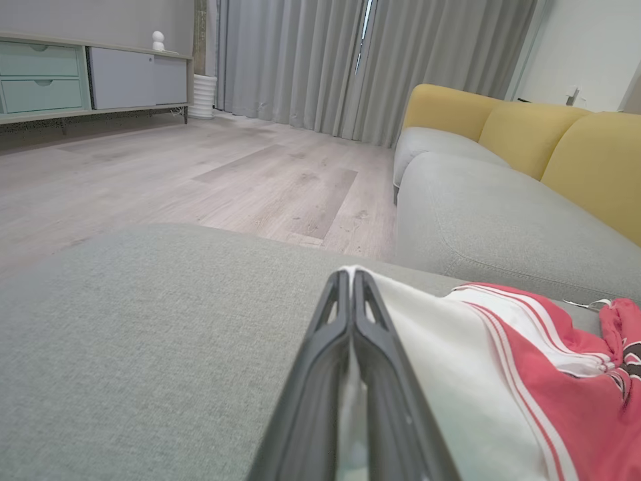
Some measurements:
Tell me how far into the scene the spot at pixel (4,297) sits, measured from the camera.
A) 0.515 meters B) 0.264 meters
B
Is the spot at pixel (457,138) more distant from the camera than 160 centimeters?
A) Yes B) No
A
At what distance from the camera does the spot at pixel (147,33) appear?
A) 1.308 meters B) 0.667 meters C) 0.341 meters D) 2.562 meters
D
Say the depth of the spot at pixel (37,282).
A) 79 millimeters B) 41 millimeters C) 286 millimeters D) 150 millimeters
C
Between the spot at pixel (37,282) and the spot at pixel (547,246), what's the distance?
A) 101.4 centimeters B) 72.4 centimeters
B
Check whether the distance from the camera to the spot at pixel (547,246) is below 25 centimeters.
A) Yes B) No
B
